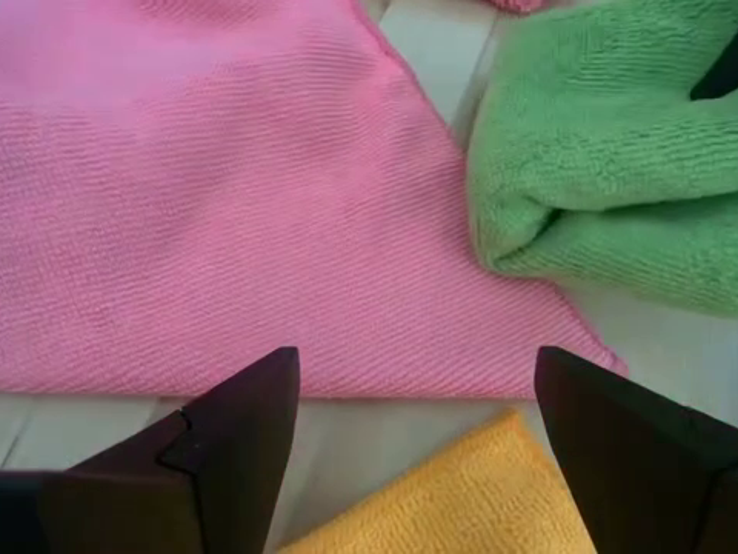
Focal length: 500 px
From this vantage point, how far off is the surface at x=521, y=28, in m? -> 0.189
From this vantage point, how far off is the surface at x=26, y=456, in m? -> 0.126
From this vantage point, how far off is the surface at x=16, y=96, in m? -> 0.145
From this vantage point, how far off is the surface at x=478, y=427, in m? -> 0.154
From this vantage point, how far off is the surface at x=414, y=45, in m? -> 0.214
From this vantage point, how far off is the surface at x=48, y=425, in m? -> 0.130
